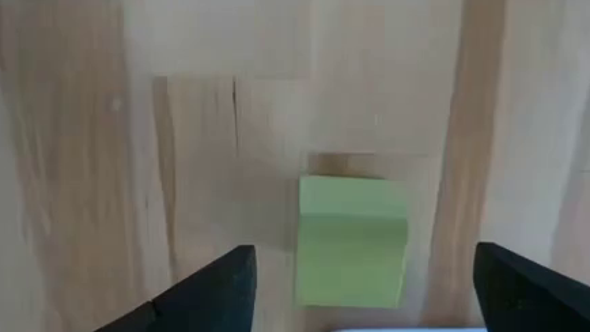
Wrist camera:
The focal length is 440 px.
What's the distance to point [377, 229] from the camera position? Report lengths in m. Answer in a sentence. It's roughly 0.119 m from the lens.
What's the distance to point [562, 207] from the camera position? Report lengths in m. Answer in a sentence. It's roughly 0.147 m from the lens.
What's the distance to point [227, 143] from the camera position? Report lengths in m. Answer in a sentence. It's roughly 0.142 m from the lens.
